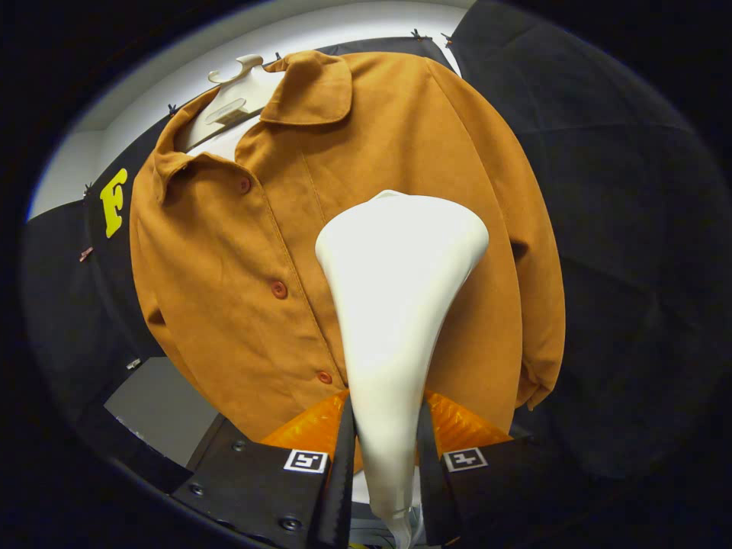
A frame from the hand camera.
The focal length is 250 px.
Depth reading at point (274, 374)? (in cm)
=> 22.6 centimetres
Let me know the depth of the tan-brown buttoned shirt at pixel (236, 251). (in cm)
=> 19.7 centimetres
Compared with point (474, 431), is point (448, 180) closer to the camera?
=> No
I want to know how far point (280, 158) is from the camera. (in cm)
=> 16.9 centimetres
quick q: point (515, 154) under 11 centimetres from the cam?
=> No
